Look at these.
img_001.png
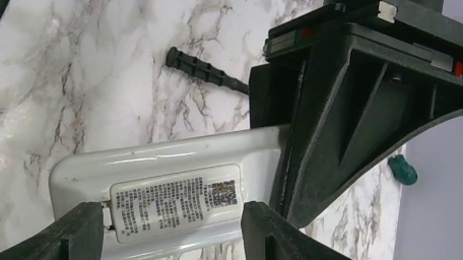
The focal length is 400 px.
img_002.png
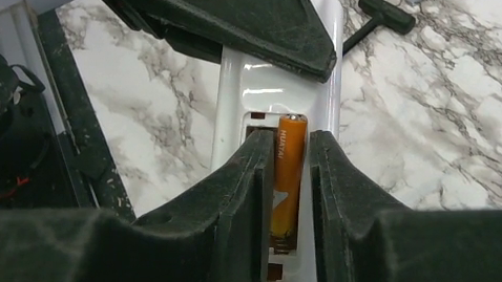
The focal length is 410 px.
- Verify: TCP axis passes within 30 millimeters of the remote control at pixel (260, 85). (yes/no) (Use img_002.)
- Yes
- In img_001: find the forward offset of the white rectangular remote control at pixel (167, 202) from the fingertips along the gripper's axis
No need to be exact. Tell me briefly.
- 9 millimeters.
